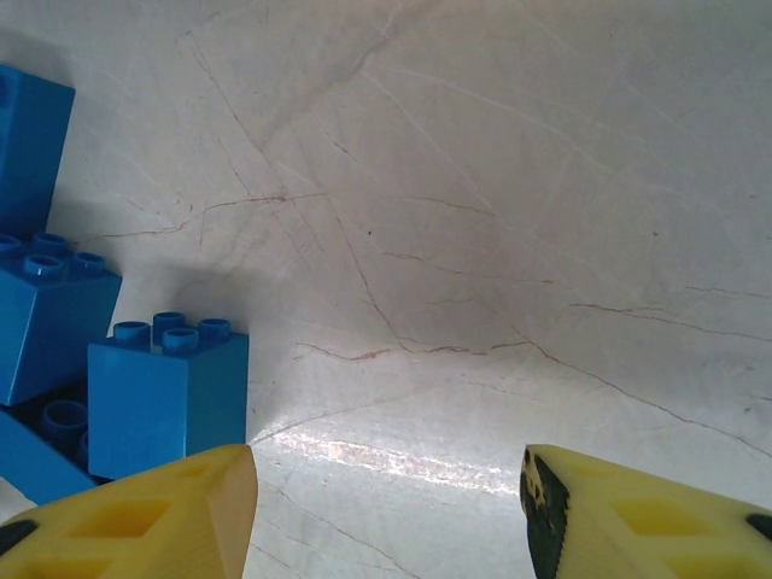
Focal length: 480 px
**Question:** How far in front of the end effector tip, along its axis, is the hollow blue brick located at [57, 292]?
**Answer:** Roughly 2.1 inches

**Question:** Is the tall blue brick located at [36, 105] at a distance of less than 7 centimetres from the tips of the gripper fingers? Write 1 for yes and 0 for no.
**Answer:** 0

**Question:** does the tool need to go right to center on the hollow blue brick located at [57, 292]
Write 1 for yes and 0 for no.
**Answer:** 0

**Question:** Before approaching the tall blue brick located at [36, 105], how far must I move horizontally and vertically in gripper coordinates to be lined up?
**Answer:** Left by 4.3 inches / up by 2.4 inches

